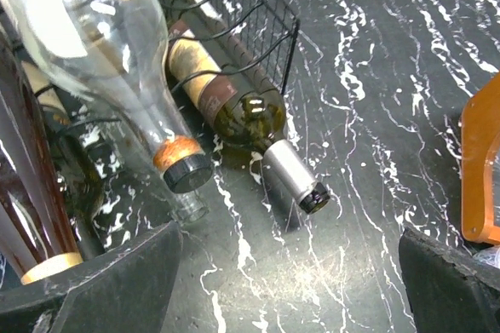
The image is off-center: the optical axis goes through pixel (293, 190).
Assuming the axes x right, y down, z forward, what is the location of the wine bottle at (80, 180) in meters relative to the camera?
[-0.174, -0.008, 0.299]
